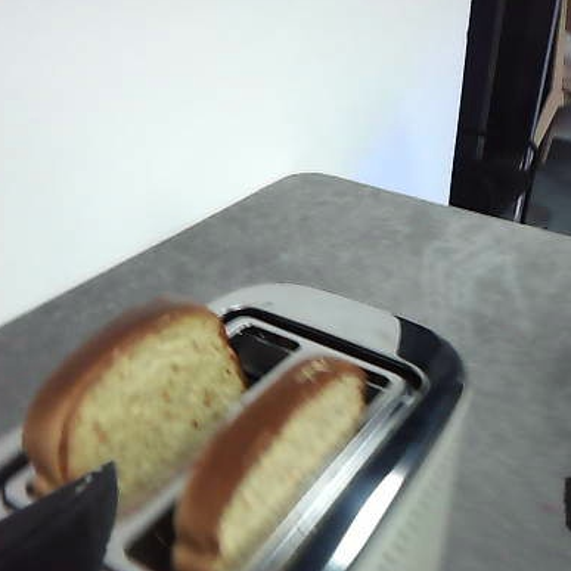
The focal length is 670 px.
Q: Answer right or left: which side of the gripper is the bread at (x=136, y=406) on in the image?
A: left
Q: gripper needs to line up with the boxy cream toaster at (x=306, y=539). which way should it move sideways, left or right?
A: left
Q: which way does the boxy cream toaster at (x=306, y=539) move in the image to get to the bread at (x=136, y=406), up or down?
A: up
